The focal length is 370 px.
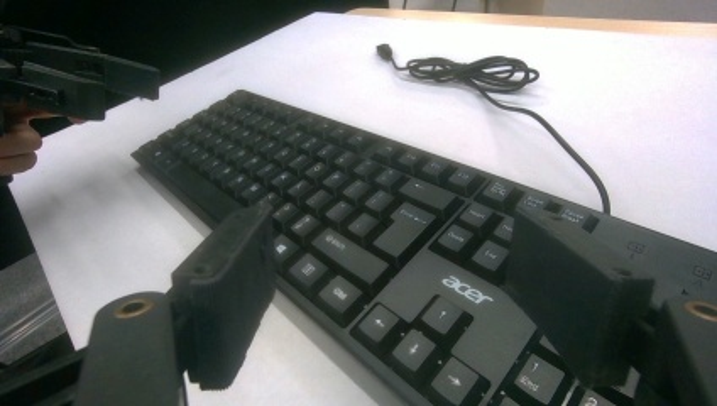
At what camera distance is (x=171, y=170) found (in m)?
0.294

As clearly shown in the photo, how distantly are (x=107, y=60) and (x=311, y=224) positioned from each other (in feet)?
0.680

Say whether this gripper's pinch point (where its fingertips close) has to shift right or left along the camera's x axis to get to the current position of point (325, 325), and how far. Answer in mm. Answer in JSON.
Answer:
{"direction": "left", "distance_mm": 24}

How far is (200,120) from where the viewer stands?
13.75 inches

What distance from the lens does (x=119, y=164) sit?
0.356 meters

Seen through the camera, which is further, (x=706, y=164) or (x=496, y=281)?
(x=706, y=164)

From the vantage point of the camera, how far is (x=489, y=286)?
0.162 meters

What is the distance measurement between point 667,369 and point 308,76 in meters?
0.423

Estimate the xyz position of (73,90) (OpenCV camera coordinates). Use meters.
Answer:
(-0.167, -0.066, 0.214)

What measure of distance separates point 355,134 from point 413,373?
0.576 ft

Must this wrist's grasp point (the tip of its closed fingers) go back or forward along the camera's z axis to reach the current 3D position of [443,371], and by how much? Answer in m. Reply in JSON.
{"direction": "forward", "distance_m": 0.026}

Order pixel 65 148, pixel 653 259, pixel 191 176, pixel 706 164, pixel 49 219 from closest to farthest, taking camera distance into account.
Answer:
1. pixel 653 259
2. pixel 706 164
3. pixel 191 176
4. pixel 49 219
5. pixel 65 148

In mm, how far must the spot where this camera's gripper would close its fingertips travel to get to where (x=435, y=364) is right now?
67

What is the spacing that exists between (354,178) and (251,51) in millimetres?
406

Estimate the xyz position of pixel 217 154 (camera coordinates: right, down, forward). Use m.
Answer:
(-0.114, -0.039, 0.299)

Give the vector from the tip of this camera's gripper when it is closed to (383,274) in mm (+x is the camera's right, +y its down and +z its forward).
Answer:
(3, 28, 65)

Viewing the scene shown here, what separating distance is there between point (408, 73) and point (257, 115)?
16.3cm

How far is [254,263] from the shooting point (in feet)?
0.265

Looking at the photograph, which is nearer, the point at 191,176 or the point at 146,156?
the point at 191,176

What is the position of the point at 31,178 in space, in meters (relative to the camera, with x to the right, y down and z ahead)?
(-0.332, -0.025, 0.371)

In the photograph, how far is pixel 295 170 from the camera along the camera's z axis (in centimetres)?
25.4

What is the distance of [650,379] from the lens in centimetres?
6.2

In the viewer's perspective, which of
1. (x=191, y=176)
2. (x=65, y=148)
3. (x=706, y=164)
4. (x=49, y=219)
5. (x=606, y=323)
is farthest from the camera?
(x=65, y=148)

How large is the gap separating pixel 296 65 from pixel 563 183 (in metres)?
0.356

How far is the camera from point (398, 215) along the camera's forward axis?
0.201 metres

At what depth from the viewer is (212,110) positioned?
0.362 metres

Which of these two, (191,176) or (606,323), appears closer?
(606,323)
